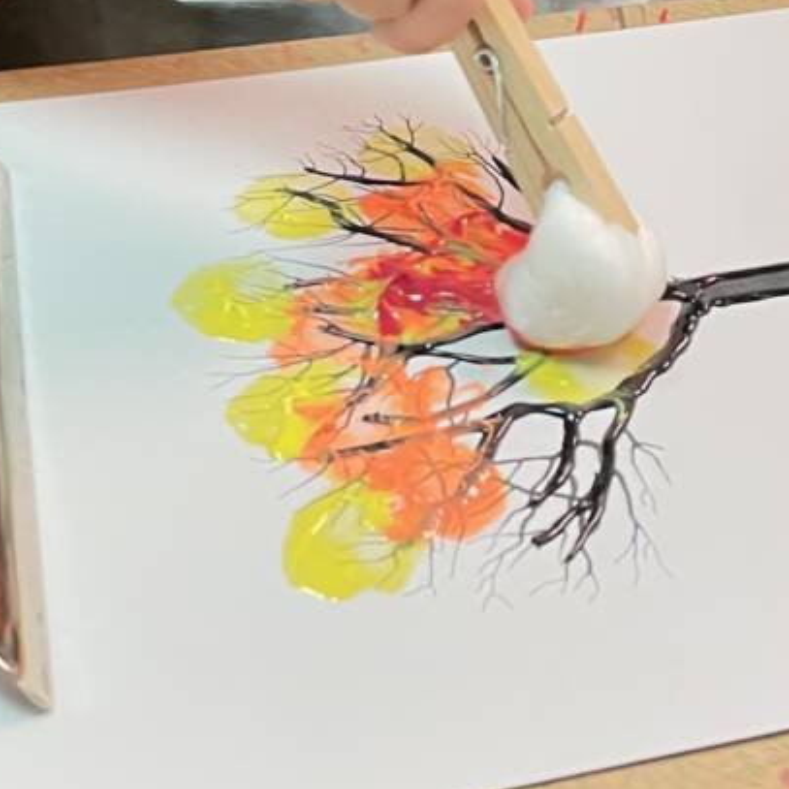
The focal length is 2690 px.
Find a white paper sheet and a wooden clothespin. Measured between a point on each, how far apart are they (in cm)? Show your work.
White paper sheet: pixel (751, 510), depth ≈ 56.1 cm
Wooden clothespin: pixel (534, 111), depth ≈ 60.9 cm
Difference across the image ≈ 9.9 cm
Depth difference = 60.9 - 56.1 = 4.8 cm
Total distance = √(difference across the image² + depth difference²) = √(9.9² + 4.8²) = 11.0 cm
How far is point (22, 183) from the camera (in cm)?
63.1
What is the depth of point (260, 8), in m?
0.694
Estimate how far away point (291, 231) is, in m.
0.625
